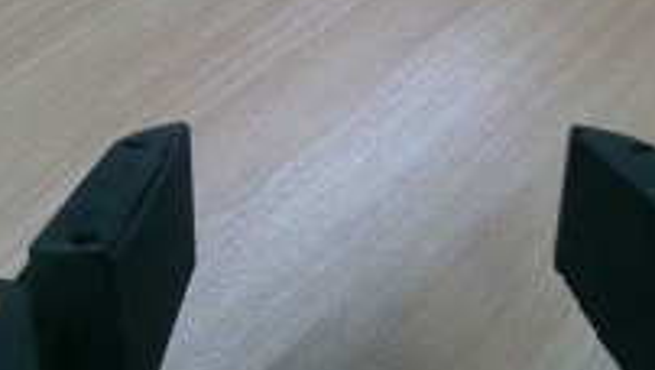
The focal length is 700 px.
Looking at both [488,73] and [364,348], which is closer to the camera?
[364,348]

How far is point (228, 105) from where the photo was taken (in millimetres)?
154

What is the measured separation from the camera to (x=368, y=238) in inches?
5.39

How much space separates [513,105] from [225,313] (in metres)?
0.076

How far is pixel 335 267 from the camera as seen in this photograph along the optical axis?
13.4 centimetres

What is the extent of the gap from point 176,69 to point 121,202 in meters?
0.088

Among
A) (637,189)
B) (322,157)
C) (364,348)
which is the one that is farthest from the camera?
(322,157)

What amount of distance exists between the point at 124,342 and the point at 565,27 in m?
0.132

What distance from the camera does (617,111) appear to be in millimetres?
152

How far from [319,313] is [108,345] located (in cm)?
6.2

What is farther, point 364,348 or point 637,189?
point 364,348

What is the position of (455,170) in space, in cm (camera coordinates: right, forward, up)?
(2.6, 14.5, 0.3)

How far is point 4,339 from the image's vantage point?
0.202ft

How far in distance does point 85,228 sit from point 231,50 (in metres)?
0.098

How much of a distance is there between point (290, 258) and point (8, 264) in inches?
2.13

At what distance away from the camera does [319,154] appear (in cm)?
14.7

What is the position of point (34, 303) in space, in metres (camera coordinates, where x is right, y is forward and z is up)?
(-0.029, 0.068, -0.011)

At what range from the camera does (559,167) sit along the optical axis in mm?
145

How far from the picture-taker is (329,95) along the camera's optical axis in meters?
0.155

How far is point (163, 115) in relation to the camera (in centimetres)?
15.3

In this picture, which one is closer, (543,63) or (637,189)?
(637,189)

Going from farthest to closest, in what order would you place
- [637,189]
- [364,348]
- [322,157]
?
[322,157] → [364,348] → [637,189]

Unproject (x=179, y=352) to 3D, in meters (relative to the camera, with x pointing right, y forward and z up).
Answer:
(-0.026, 0.125, -0.029)
